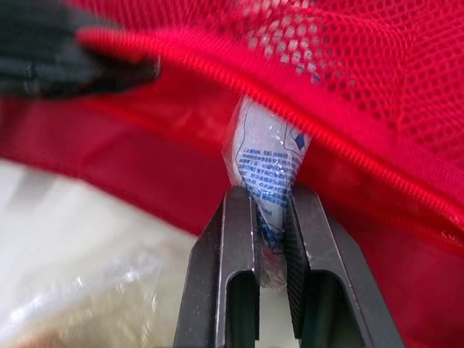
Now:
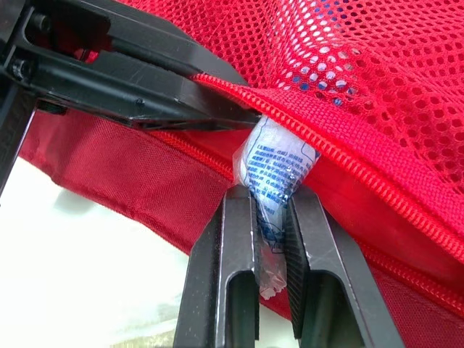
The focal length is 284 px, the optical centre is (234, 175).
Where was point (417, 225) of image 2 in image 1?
moved
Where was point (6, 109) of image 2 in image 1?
out of view
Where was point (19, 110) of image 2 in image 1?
moved
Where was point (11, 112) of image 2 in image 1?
out of view
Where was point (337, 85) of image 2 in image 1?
moved
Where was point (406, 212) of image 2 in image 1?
moved
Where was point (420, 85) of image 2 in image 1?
moved
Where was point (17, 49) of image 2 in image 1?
moved
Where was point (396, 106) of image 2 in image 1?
moved
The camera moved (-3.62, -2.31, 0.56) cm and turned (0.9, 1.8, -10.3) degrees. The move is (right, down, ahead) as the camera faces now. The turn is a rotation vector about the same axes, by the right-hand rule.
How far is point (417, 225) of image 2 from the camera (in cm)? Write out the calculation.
Same point in image 1: it moved, so can't triangulate
Estimated depth ≈ 7.0 cm
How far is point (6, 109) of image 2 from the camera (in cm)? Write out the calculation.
Same point in image 1: out of view, so can't triangulate
Estimated depth ≈ 8.0 cm
